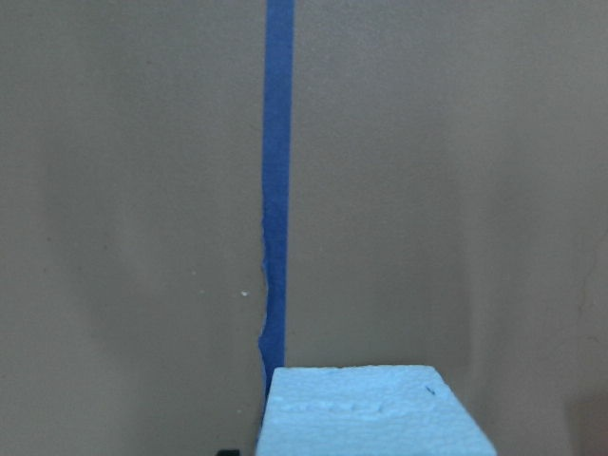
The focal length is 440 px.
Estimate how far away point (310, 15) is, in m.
0.157
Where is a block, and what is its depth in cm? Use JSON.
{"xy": [366, 410], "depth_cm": 12.9}
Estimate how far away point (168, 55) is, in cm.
15.5
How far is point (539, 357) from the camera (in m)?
0.170
